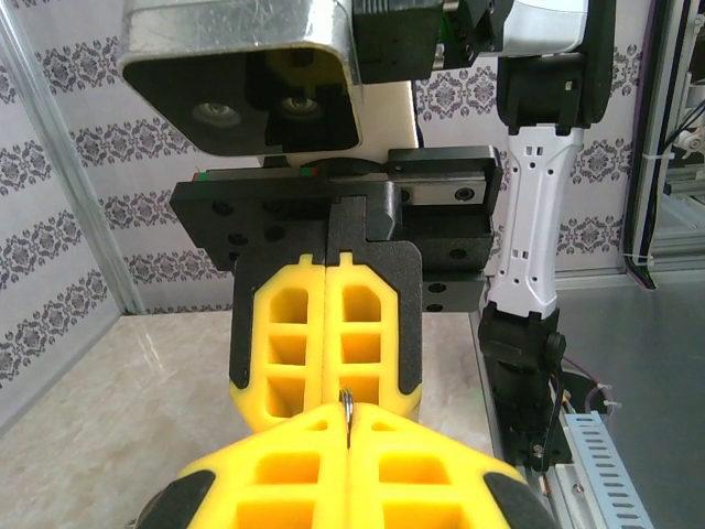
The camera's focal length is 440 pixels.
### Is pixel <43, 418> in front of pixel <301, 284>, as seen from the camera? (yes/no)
no

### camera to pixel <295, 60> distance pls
around 8.1 cm

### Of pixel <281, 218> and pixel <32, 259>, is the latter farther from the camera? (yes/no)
yes

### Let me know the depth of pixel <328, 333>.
around 11.4 cm

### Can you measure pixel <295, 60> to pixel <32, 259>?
around 87.7 cm

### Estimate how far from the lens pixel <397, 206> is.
around 12.7 cm

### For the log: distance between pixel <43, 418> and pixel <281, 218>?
around 74.0 cm

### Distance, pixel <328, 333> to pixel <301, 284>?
around 1.6 cm

